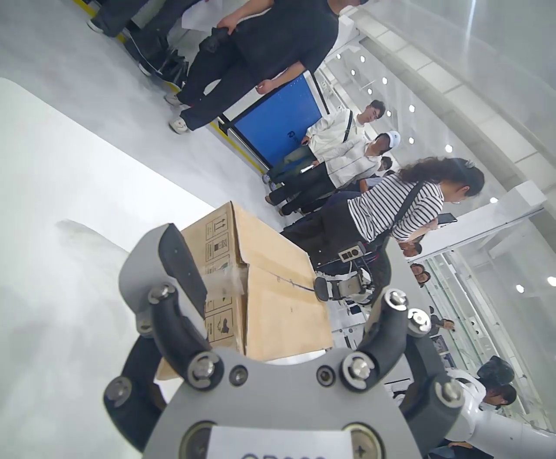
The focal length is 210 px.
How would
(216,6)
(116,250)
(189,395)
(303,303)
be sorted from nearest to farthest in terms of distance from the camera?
1. (189,395)
2. (116,250)
3. (303,303)
4. (216,6)

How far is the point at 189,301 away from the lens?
0.081 metres

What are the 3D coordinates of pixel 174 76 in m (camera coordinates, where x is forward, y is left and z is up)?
(1.737, 0.947, 1.340)

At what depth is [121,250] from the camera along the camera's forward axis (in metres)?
0.316

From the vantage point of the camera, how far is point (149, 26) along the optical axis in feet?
4.697

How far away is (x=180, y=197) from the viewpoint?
48.3 cm

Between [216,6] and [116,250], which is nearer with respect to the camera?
[116,250]

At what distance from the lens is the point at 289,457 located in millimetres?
41

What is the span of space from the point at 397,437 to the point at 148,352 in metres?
0.082

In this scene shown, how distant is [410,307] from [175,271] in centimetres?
9.7

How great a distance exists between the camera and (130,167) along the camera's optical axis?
15.47 inches

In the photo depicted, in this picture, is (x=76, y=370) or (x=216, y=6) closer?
(x=76, y=370)

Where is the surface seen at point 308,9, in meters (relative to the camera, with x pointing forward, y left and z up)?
(1.168, -0.151, 1.330)

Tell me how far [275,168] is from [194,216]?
2.512 m

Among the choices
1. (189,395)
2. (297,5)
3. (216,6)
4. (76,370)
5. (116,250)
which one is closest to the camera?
(189,395)

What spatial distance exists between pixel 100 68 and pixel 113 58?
0.228 meters

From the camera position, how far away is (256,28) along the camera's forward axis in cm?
123.1

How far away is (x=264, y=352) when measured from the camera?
0.823 feet

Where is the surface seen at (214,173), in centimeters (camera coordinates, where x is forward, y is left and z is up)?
(185.7, 61.6, 50.6)

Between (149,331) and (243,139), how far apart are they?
8.941 ft

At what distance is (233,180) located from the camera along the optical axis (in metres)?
2.103

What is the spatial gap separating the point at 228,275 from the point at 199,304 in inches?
7.56

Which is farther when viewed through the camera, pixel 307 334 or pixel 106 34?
pixel 106 34
